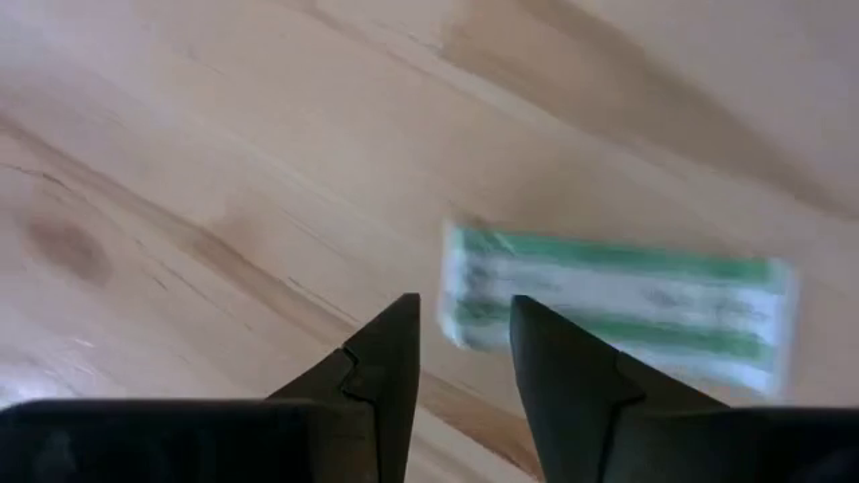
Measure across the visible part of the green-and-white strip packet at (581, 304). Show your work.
Actual span ~ 9.1 cm
Edge pixels: (442, 288), (791, 330)
Apparent span = sqrt((791 - 442)**2 + (330 - 288)**2) = 352 px
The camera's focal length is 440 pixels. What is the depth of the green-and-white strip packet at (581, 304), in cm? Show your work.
Depth = focal length * actual span / apparent span = 440 * 9.1 / 352 = 11.4 cm
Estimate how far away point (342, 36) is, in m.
0.129
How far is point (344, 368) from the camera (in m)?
0.068
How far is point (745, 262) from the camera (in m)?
0.111
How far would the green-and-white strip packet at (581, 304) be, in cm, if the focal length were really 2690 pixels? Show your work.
Depth = focal length * actual span / apparent span = 2690 * 9.1 / 352 = 69.5 cm
